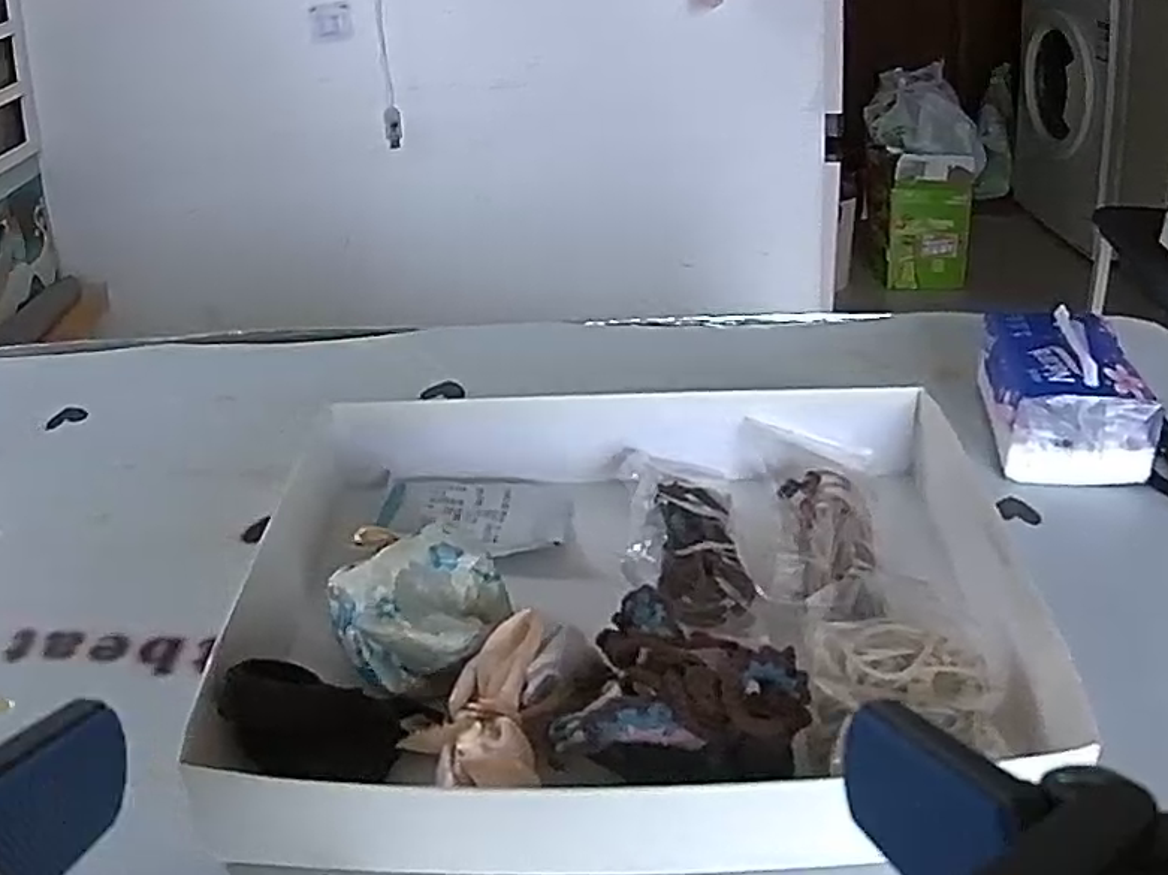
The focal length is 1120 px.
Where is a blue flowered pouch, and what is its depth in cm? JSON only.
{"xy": [415, 602], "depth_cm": 44.2}
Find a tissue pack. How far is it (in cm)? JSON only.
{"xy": [1070, 397], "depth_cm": 52.6}
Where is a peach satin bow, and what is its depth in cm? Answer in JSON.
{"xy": [506, 705], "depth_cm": 40.4}
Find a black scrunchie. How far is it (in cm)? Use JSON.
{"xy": [313, 721], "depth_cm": 39.4}
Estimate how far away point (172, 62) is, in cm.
147.0
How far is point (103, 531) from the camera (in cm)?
58.8
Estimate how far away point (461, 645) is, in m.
0.432
